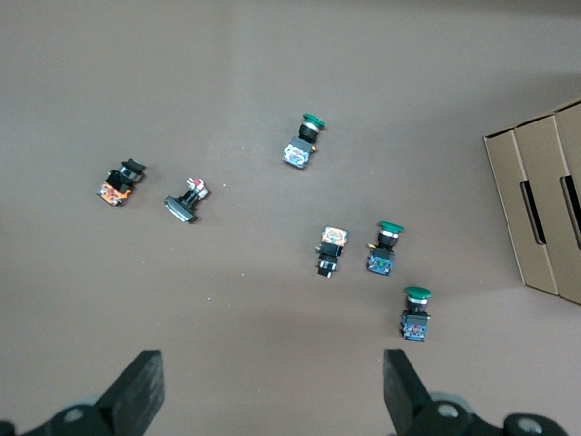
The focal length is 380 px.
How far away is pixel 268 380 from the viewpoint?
1.994 ft

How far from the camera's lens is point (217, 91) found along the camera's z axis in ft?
1.97

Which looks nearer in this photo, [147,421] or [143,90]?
[147,421]

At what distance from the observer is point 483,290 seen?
582 mm

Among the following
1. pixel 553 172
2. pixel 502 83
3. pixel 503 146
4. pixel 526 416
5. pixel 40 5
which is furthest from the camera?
pixel 40 5

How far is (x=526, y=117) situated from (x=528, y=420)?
0.60m

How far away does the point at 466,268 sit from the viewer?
0.58 m

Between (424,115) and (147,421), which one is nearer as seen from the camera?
(147,421)

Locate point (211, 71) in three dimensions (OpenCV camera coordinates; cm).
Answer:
(-12.5, -23.1, 60.2)

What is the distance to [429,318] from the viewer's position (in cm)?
58.8

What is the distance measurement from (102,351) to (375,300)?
1.497ft

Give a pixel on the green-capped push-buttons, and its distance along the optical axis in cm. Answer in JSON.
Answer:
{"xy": [413, 313], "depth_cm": 56.8}

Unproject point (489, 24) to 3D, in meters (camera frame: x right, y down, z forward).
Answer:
(0.303, -0.294, 0.572)

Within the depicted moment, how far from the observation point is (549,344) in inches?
22.70

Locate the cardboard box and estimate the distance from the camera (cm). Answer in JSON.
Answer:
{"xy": [561, 210], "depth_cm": 44.1}

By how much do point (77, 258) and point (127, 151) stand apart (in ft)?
0.64

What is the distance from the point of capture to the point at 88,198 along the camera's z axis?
0.62 metres

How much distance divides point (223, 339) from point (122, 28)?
0.52 meters

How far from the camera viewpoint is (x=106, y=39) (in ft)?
2.01
